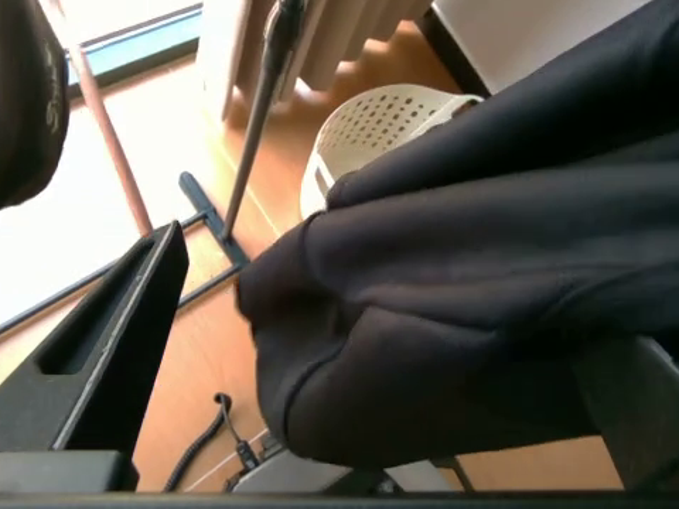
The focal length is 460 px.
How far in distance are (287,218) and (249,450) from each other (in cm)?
63.0

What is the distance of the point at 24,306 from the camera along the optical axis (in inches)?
41.58

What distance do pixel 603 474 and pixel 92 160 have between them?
1664 mm

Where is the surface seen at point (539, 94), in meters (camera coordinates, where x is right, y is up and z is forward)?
(0.052, 0.042, 0.122)

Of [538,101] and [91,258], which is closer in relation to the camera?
[538,101]

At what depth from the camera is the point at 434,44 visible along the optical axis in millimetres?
1625

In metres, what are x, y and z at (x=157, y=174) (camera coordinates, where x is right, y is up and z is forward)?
(-0.490, 0.216, 1.226)

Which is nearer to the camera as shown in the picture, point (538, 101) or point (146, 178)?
point (538, 101)

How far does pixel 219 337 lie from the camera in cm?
117.0

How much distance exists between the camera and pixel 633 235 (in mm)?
109

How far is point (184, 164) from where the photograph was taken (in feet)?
4.121

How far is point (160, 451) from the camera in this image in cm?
106.8

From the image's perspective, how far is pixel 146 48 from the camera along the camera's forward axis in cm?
124.2

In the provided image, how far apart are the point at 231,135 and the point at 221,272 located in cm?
40.5

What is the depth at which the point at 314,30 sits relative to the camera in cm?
110.2

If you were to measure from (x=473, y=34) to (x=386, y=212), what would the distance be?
1.570 meters

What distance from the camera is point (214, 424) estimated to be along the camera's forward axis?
3.625 ft

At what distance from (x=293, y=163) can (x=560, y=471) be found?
3.813 feet

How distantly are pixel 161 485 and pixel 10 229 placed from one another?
70.9 cm

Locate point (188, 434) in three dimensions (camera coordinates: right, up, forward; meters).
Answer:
(-0.362, -0.432, 1.093)
